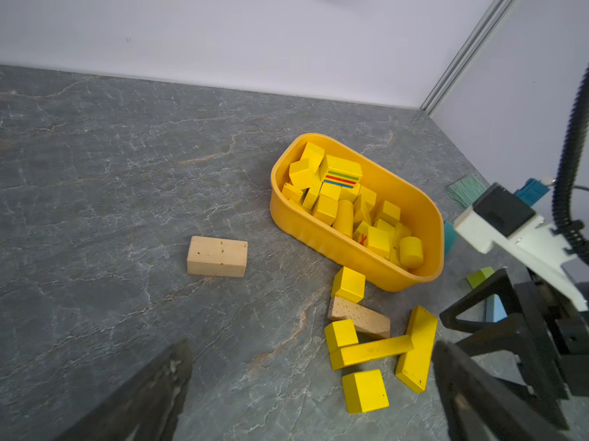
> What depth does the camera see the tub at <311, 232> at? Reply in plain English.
The camera is separated from the tub at <311, 232> by 30.8 cm.
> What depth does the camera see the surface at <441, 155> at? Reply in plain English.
The camera is separated from the surface at <441, 155> by 61.6 cm.
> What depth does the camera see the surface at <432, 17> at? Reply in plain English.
The camera is separated from the surface at <432, 17> by 56.9 cm.
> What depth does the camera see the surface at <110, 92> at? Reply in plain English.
The camera is separated from the surface at <110, 92> by 40.0 cm.
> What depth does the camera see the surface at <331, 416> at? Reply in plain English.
The camera is separated from the surface at <331, 416> by 24.2 cm.
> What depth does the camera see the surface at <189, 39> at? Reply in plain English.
The camera is separated from the surface at <189, 39> by 44.1 cm.
